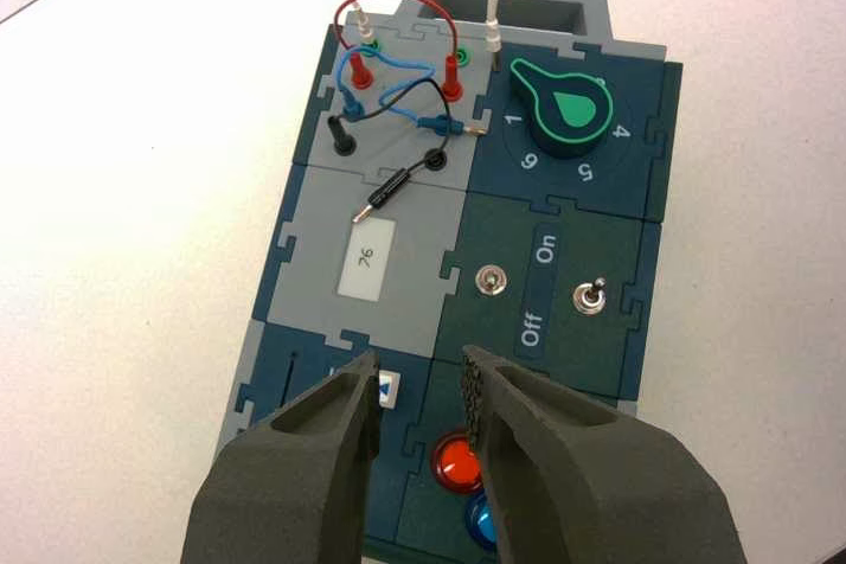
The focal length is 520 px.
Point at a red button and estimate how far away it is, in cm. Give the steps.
Location: (453, 460)
Edges: (442, 437), (467, 494)
Span in pixels = sqrt((467 - 442)^2 + (494 - 437)^2) = 62 px
True span ≈ 3.0 cm
Depth = focal length * true span / span in pixels = 520 * 3.0 / 62 = 25.2 cm
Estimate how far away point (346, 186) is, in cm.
31.1
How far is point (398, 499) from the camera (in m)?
0.269
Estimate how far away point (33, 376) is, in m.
0.404
